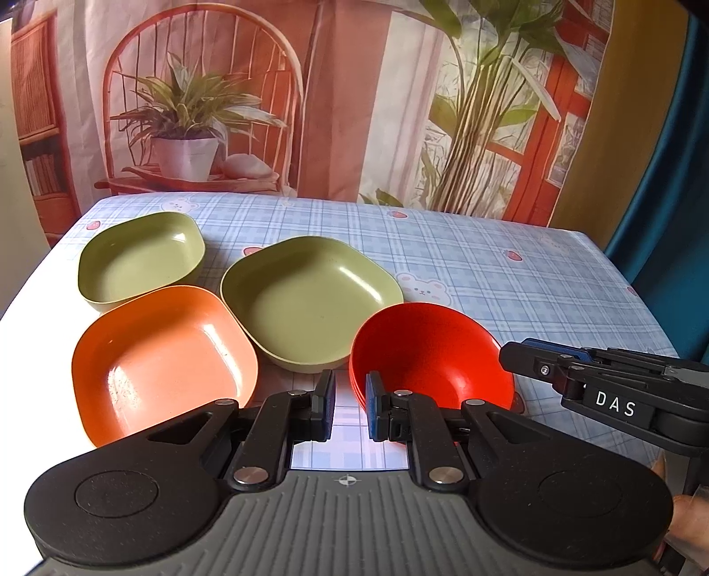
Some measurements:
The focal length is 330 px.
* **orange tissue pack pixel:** Orange tissue pack not visible.
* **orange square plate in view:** Yes.
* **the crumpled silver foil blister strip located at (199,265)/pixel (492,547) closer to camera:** Crumpled silver foil blister strip not visible.
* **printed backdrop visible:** Yes.
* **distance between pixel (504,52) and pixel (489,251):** 337 millimetres.
